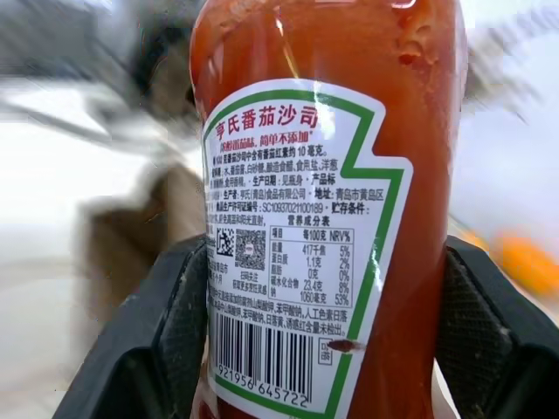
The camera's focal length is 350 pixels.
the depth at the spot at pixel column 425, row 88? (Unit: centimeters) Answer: I'd estimate 6.4 centimeters.
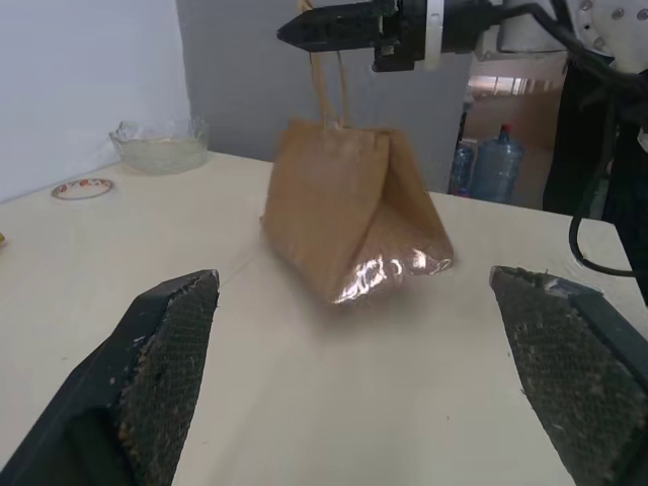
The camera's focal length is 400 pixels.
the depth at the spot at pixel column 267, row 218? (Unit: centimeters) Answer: I'd estimate 40.7 centimeters.
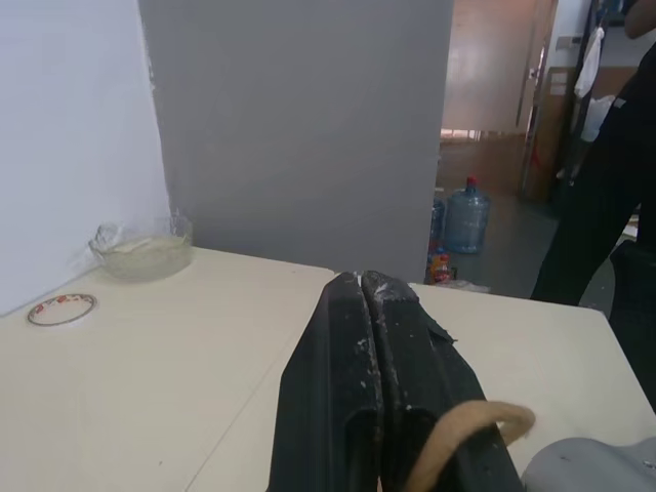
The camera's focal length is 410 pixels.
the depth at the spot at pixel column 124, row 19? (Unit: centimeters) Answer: I'd estimate 66.5 centimeters.
